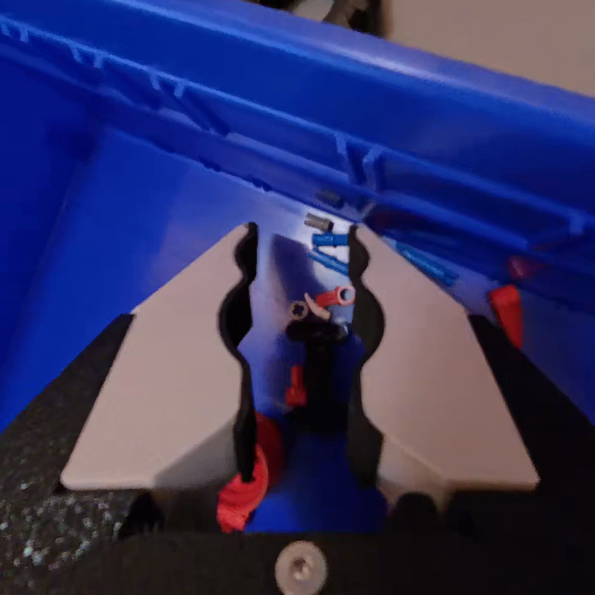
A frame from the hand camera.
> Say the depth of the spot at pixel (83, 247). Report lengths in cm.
It's 19.0 cm away.
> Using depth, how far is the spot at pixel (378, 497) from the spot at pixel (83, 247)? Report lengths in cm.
Around 15.9 cm.
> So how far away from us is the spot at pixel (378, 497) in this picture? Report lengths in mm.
Looks like 159 mm.
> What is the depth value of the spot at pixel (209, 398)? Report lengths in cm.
Estimated at 7.7 cm.
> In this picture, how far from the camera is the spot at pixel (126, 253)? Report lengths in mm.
It's 184 mm away.
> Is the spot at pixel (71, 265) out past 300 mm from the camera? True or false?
False.
